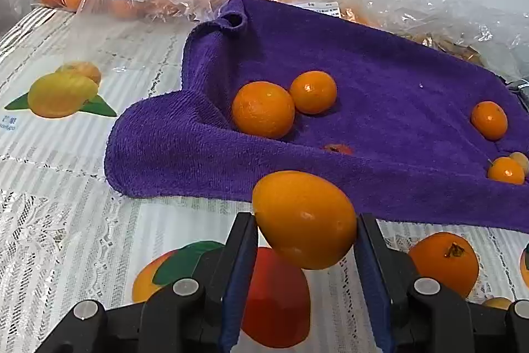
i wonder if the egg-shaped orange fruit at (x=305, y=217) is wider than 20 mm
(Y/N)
Y.

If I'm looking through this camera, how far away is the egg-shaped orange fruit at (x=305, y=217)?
10.7 cm.

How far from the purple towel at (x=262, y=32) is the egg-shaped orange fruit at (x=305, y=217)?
24.8 cm.

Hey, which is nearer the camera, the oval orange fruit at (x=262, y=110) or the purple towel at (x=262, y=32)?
The oval orange fruit.

